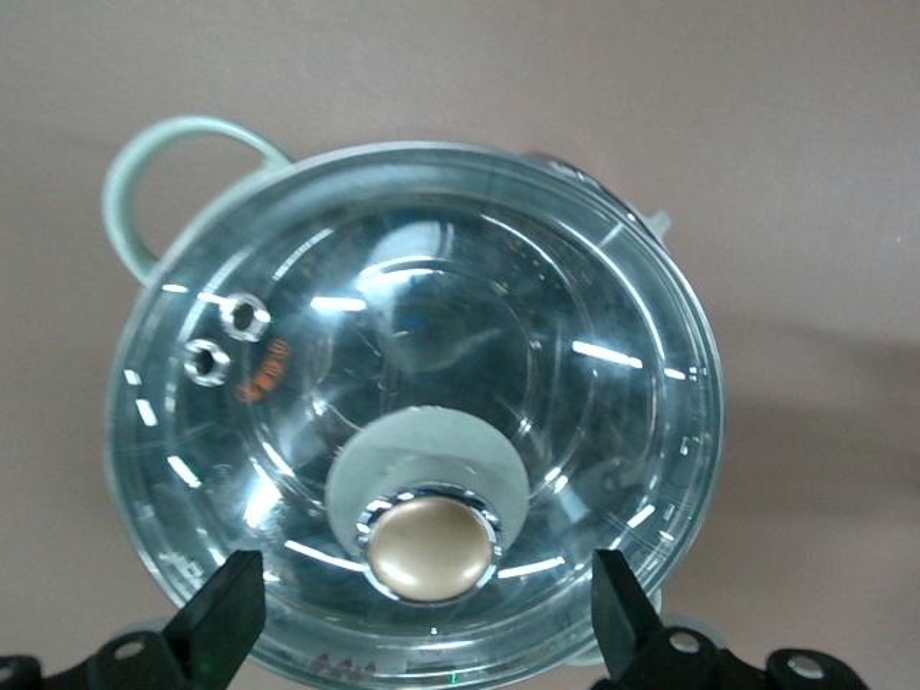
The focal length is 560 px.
Side to side, the width of the brass-coloured knob is about 3.8 cm.
The range from the camera to the brass-coloured knob is 17.1 cm.
